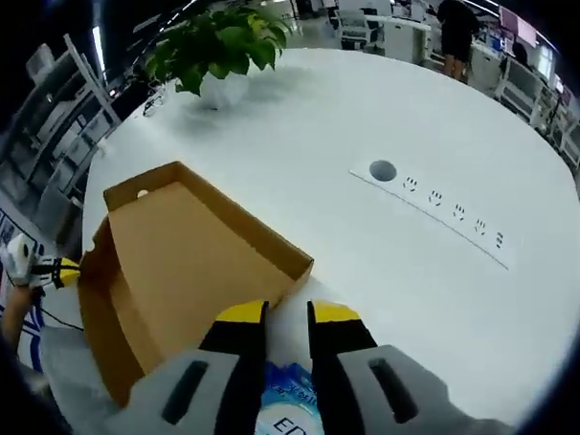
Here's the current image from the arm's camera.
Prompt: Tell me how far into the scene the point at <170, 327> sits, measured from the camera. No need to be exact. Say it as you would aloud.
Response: Fourteen centimetres

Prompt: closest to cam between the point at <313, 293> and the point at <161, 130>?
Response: The point at <313, 293>

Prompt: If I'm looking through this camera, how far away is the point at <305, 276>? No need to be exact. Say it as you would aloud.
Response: Nineteen centimetres

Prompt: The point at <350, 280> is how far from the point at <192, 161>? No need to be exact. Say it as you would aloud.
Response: Thirty-eight centimetres

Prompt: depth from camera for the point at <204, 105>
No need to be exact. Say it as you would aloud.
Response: Fifty-four centimetres

